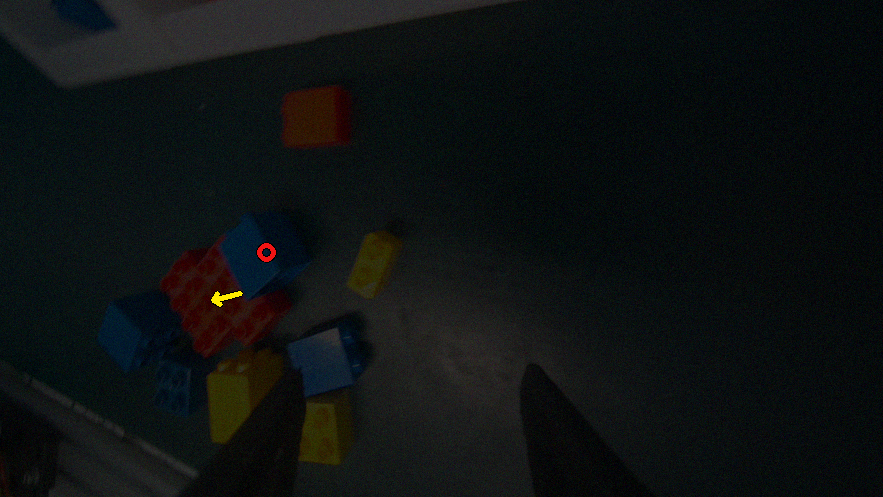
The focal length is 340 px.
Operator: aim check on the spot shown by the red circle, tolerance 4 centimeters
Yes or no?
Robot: No
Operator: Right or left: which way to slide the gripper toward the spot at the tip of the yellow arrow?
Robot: Left
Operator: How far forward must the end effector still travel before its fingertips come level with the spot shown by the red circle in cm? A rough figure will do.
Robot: 10 centimeters
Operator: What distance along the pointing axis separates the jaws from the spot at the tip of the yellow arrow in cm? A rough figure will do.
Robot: 11 centimeters
